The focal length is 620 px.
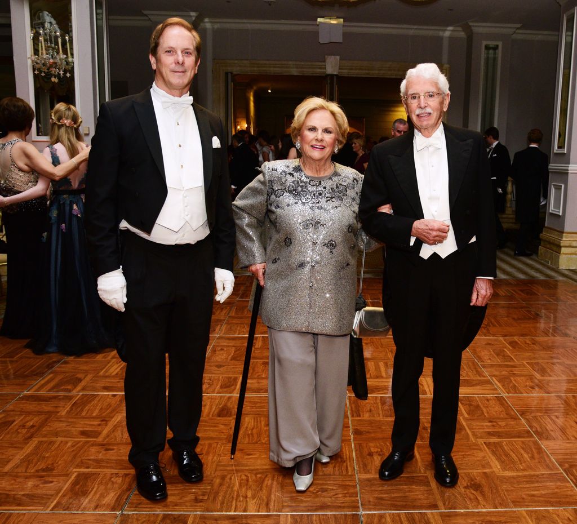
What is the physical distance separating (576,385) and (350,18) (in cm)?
797

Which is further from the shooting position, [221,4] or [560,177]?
[221,4]

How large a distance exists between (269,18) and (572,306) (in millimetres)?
6897

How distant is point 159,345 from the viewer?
2.21m

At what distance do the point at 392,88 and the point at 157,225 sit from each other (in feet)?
53.3

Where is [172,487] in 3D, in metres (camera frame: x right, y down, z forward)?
(-0.43, 0.85, 2.32)

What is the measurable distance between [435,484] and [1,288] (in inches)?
177

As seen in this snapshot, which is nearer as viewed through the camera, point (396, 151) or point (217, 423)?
point (396, 151)

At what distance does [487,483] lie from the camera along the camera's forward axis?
93.0 inches

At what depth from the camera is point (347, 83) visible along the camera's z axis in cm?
1653

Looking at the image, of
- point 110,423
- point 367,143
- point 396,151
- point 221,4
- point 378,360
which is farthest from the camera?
point 367,143

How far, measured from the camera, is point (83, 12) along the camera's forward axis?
5.53 m

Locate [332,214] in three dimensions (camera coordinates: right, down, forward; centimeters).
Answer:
(16, -17, 227)

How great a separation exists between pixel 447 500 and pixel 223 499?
81 centimetres

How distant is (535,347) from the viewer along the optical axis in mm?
4078

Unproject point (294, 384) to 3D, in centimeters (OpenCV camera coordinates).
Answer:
(2, 45, 230)

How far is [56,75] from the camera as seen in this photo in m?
5.50

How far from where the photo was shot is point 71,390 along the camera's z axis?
3.31 m

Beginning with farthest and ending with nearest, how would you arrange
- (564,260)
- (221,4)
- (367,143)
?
1. (367,143)
2. (221,4)
3. (564,260)

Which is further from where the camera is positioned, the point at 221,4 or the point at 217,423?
the point at 221,4

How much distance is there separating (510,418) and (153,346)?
1.78m

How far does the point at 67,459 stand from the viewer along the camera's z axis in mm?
2539

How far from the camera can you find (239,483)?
236cm
